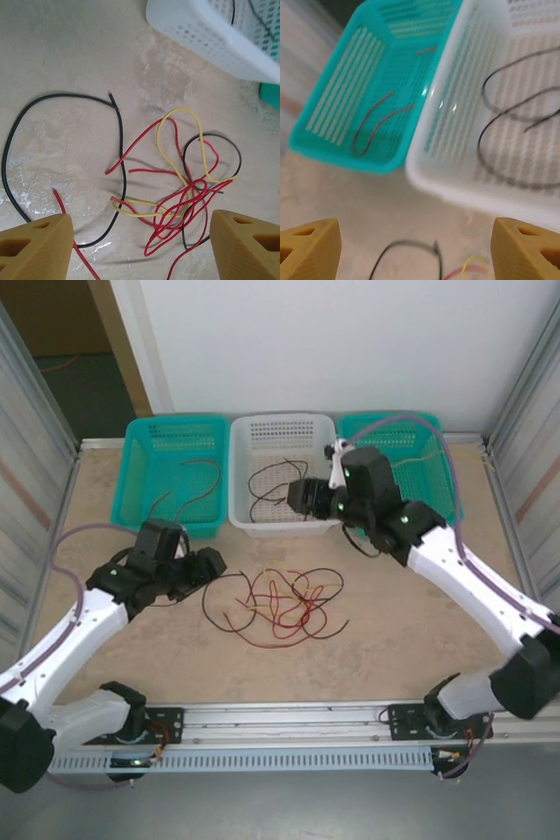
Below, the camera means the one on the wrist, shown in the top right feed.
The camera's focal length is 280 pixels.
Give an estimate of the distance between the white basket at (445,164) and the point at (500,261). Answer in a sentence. Measured point to point, the white basket at (445,164) and the point at (500,261) are 285 millimeters apart.
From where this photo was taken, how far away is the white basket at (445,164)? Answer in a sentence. In camera coordinates, the white basket at (445,164) has a depth of 374 millimeters.
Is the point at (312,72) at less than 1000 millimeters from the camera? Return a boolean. true
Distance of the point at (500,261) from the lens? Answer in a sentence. The camera depth at the point at (500,261) is 89 millimeters.
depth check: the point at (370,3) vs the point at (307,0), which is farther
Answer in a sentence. Of the point at (370,3) and the point at (307,0), the camera is farther from the point at (307,0).
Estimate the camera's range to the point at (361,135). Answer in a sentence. The distance between the lens and the point at (361,135) is 553 millimeters.
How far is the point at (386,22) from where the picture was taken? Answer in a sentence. The point at (386,22) has a depth from the camera of 592 millimeters.
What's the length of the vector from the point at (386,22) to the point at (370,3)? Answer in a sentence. Measured point to point, the point at (386,22) and the point at (370,3) are 49 millimeters apart.
